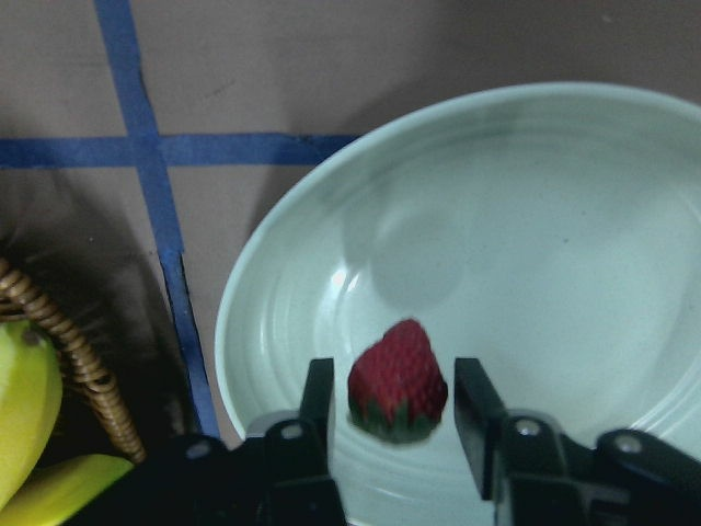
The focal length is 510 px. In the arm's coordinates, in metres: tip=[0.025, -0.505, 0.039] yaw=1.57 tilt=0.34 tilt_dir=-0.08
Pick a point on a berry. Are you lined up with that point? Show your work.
Berry: pixel (399, 380)
Going straight down, the gripper lands at: (396, 385)
Gap right in the image: about 0.000 m
Gap up in the image: about 0.014 m
Image right, in the arm's axes = (cos(yaw), sin(yaw)) = (cos(1.57), sin(1.57)) = (0.001, 1.000)
Image up, in the arm's axes = (-sin(yaw), cos(yaw)) = (-1.000, 0.001)
Move = gap right * image right + gap up * image up = 0.000 * (0.001, 1.000) + 0.014 * (-1.000, 0.001) = (-0.014, 0.000) m
New position = tip + move = (0.025, -0.505) + (-0.014, 0.000) = (0.011, -0.505) m
Length of the move = sqrt((-0.014)^2 + 0.000^2) = 0.014 m
Lined up (within 0.02 m)? 0.014 < 0.02, so yes
